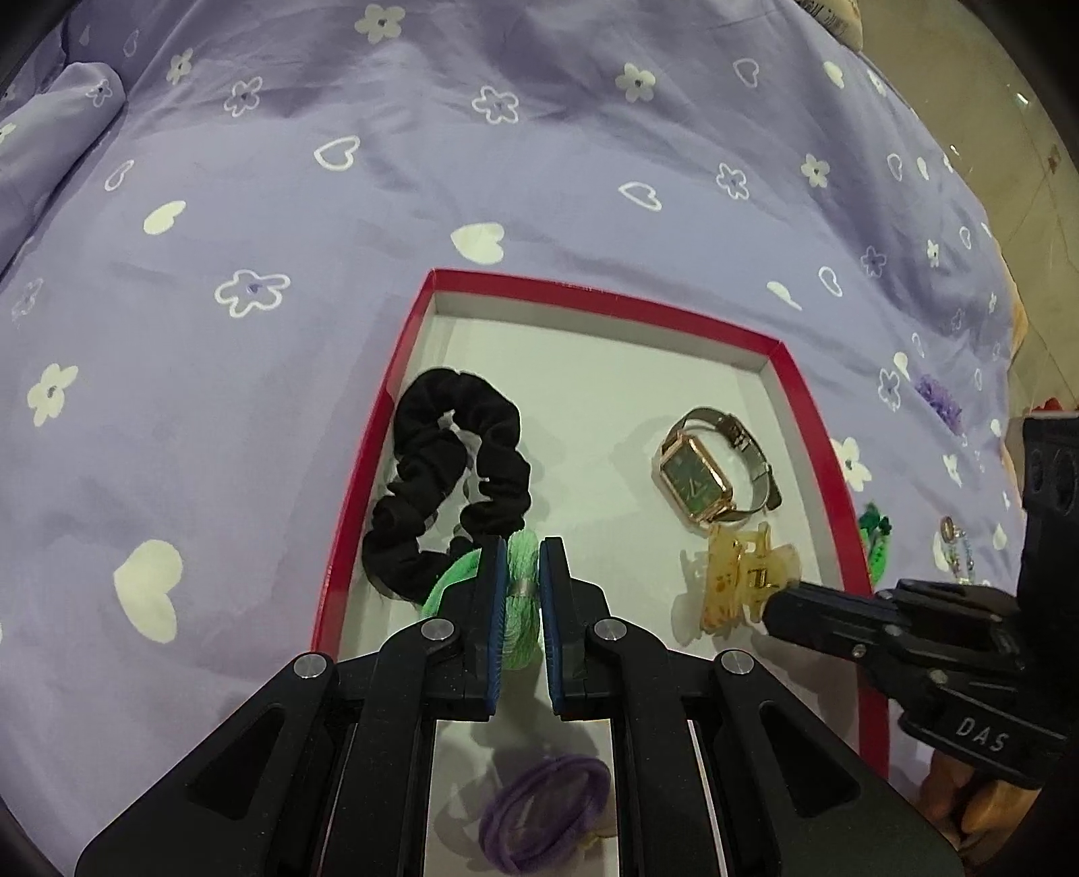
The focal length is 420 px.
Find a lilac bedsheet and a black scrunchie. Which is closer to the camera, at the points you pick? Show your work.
Lilac bedsheet: at (208, 293), depth ≈ 17.0 cm
Black scrunchie: at (432, 458), depth ≈ 14.6 cm
Compare the depths: 14.6 < 17.0
Answer: black scrunchie
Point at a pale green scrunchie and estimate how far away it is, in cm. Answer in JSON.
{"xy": [522, 552], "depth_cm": 12.0}
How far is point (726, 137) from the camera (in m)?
0.311
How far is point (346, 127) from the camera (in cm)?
24.0
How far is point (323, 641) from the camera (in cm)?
9.9
